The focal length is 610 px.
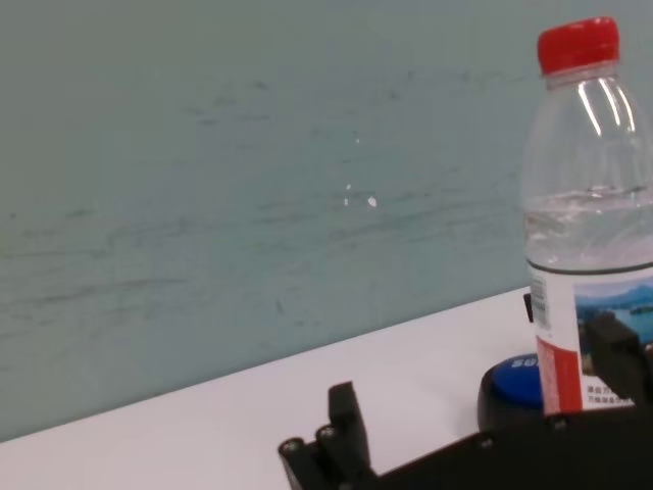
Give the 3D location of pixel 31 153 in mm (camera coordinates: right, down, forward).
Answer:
(-225, -76, 459)

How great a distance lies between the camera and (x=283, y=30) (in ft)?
1.69

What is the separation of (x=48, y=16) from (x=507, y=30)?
0.41 meters

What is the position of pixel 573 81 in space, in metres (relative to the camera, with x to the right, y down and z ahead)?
(0.100, -0.073, 0.259)

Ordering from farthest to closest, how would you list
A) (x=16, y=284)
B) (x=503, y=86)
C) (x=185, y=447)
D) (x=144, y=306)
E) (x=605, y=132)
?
(x=503, y=86), (x=144, y=306), (x=16, y=284), (x=185, y=447), (x=605, y=132)

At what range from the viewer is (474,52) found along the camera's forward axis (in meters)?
0.59

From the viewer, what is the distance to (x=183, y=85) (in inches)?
19.38

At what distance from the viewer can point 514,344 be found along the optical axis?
0.51 metres

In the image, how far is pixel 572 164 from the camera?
0.849 ft

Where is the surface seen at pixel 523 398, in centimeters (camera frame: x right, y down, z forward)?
(10.8, 8.1, 35.0)

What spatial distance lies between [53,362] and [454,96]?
0.42 meters

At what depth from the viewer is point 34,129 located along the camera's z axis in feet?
1.50

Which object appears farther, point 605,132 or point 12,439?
point 12,439

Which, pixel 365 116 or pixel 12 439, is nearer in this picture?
pixel 12 439

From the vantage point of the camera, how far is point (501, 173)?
2.046 ft

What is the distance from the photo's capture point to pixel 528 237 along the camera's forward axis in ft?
0.91

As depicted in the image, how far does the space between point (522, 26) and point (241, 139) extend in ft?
1.00

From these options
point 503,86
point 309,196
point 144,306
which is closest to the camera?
point 144,306

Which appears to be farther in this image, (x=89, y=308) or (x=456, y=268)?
(x=456, y=268)

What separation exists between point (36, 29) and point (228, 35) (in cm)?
14.0

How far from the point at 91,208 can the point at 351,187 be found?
0.729 ft

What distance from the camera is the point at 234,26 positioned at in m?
0.50

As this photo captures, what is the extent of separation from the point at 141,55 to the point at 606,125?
0.36m
